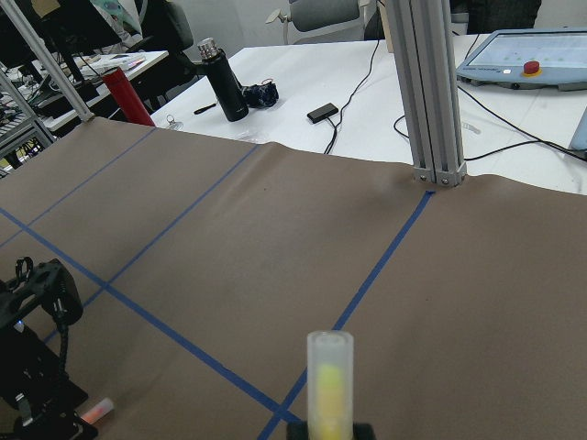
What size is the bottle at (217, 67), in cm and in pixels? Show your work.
Real size ≈ 23.2 cm
Opposite edges: (204, 39), (240, 118)
Size in pixels = √((240 − 204)² + (118 − 39)²) = 87 px
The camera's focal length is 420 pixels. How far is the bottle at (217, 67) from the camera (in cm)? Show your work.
Distance from the camera = focal length × real size ÷ size in pixels = 420 × 23.2 ÷ 87 = 112.0 cm
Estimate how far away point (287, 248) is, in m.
0.61
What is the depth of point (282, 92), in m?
1.29
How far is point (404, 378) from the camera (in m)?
0.42
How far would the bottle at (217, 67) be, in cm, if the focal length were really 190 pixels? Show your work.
Distance from the camera = focal length × real size ÷ size in pixels = 190 × 23.2 ÷ 87 = 50.7 cm
